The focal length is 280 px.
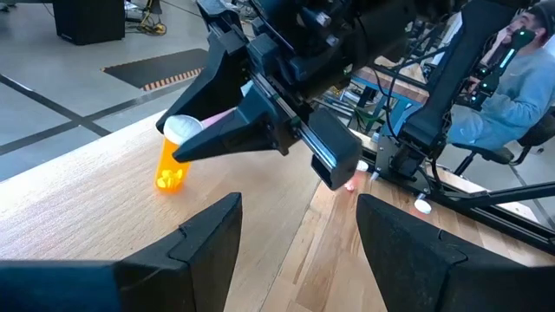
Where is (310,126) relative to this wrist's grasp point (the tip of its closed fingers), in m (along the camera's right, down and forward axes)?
(0.011, -0.040, 0.081)

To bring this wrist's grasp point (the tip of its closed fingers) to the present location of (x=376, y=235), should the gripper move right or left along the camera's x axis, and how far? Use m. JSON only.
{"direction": "right", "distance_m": 0.022}

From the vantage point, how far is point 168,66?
2.76 m

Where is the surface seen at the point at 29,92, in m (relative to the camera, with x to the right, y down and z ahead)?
(-1.642, -0.436, 1.831)

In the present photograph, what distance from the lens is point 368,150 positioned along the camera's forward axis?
2.197ft

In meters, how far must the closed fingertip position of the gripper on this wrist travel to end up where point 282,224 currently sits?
0.13

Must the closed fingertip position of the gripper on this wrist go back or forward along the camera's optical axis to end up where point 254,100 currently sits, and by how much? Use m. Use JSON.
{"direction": "forward", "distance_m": 0.077}

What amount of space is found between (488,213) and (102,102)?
2.23 meters

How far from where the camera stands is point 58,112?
175.4 cm

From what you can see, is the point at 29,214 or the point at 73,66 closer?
the point at 29,214

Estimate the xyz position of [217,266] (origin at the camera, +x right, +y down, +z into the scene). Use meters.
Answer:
(-0.016, 0.028, 0.073)

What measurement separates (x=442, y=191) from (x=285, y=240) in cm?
52.0

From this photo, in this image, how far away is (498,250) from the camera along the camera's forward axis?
53.3 centimetres

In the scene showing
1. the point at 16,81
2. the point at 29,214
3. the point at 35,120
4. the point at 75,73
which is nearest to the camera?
the point at 29,214

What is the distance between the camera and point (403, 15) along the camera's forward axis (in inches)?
7.08

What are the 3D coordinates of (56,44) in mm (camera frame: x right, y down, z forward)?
(-1954, -1001, 2441)

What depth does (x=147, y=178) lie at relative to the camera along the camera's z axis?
0.758 ft

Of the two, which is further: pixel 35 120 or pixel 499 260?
pixel 35 120

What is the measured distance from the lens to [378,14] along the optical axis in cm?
17.9

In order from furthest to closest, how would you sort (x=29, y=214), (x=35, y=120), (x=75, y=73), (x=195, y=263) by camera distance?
(x=75, y=73)
(x=35, y=120)
(x=29, y=214)
(x=195, y=263)

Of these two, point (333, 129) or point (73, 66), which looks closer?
point (333, 129)

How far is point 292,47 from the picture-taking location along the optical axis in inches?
7.60

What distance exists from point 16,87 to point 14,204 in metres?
2.32

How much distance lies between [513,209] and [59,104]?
2342mm

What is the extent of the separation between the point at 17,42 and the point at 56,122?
122.6 centimetres

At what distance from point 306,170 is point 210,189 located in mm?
111

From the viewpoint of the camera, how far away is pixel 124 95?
211.4cm
